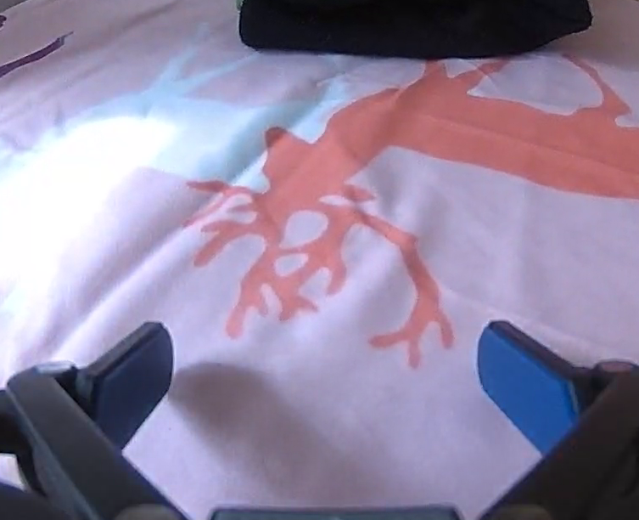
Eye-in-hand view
> Compute the depth difference, the coral deer seen at (432, 121) minus the pink bedsheet seen at (574, 282). (in inches)
Approximately 2.8 inches.
> How far is the bed seen at (489, 248) to the pink bedsheet seen at (574, 282)? (in inches)
About 1.3 inches apart.
> Which of the point at (288, 85) or the point at (605, 395) is the shorter distance from the camera?
The point at (605, 395) is the nearer one.
> I need to know: is the point at (2, 188) nearer the camera than the point at (416, 67) is? Yes or no?
yes
